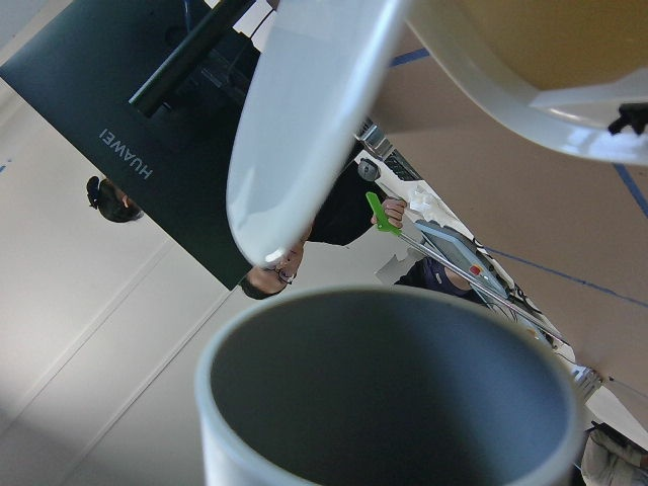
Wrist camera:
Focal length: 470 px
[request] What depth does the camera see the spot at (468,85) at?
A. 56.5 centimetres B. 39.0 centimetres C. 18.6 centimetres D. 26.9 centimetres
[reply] C. 18.6 centimetres
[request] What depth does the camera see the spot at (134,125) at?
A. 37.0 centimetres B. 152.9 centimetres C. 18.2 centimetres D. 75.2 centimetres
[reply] D. 75.2 centimetres
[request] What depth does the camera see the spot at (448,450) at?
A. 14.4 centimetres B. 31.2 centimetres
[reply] A. 14.4 centimetres
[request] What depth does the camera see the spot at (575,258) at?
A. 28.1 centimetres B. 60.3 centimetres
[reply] B. 60.3 centimetres
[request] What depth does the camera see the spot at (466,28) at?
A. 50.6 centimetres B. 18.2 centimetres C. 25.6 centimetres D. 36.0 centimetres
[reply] B. 18.2 centimetres
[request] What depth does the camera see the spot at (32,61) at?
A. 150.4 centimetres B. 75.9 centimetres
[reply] B. 75.9 centimetres
